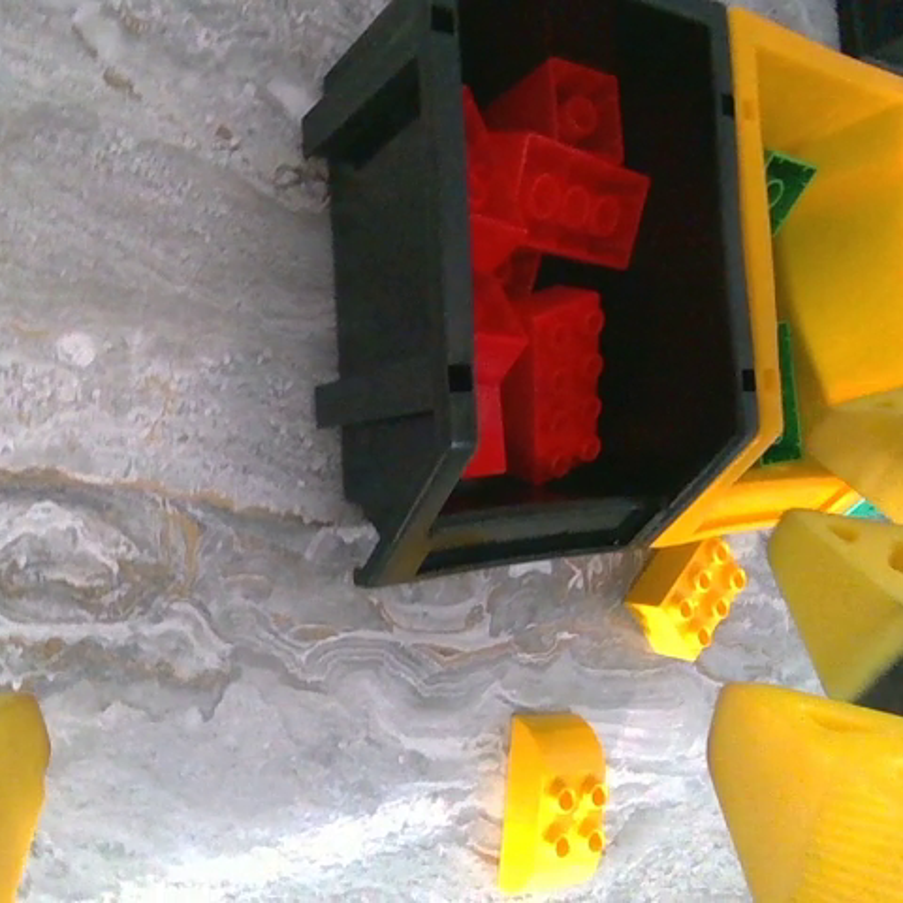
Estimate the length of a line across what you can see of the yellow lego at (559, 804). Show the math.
Real span ≈ 3.4 cm
Edge pixels: (507, 800), (602, 809)
Span in the image = √((602 − 507)² + (809 − 800)²) = 95 px
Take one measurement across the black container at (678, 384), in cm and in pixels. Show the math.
Real span ≈ 12.9 cm
Edge pixels: (336, 296), (742, 266)
Span in the image = √((742 − 336)² + (296 − 266)²) = 407 px
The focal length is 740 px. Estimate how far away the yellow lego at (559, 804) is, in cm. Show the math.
Distance from the camera = focal length × real span / span in the image = 740 × 3.4 / 95 = 26.5 cm
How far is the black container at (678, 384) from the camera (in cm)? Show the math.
Distance from the camera = focal length × real span / span in the image = 740 × 12.9 / 407 = 23.5 cm
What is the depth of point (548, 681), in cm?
29.0
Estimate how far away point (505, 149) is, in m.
0.223
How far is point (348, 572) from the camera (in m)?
0.250
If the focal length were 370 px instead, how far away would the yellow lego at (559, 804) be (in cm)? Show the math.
Distance from the camera = focal length × real span / span in the image = 370 × 3.4 / 95 = 13.2 cm
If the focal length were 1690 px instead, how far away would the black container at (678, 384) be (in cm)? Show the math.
Distance from the camera = focal length × real span / span in the image = 1690 × 12.9 / 407 = 53.6 cm
